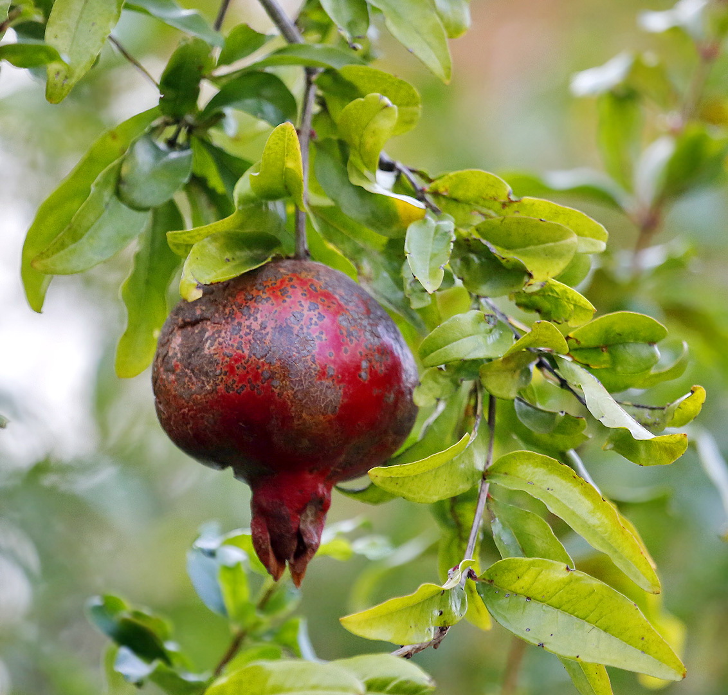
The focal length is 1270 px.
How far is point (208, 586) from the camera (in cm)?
43.3
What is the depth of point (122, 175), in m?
0.345
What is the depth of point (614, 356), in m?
0.321
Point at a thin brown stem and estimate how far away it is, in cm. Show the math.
Position in the image: (132, 60)
Opposite edges: (109, 36), (159, 87)
Size in the image = √((159 - 109)² + (87 - 36)²) = 71 px
Real size ≈ 2.1 cm
Depth = focal length × real size / size in the image = 1270 × 2.1 / 71 = 37.6 cm
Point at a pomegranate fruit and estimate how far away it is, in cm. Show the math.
Position in the image: (285, 393)
Opposite edges: (268, 264), (298, 583)
Size in the image = √((298 - 268)² + (583 - 264)²) = 320 px
Real size ≈ 7.9 cm
Depth = focal length × real size / size in the image = 1270 × 7.9 / 320 = 31.4 cm
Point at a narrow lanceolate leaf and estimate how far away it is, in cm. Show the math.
Position in the image: (575, 617)
Opposite edges: (482, 574), (684, 668)
Size in the image = √((684 - 482)² + (668 - 574)²) = 223 px
Real size ≈ 5.0 cm
Depth = focal length × real size / size in the image = 1270 × 5.0 / 223 = 28.5 cm
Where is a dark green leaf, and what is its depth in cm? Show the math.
Position in the image: (148, 292)
Opposite edges: (128, 376), (170, 202)
Size in the image = √((170 - 128)² + (376 - 202)²) = 179 px
Real size ≈ 5.2 cm
Depth = focal length × real size / size in the image = 1270 × 5.2 / 179 = 36.9 cm
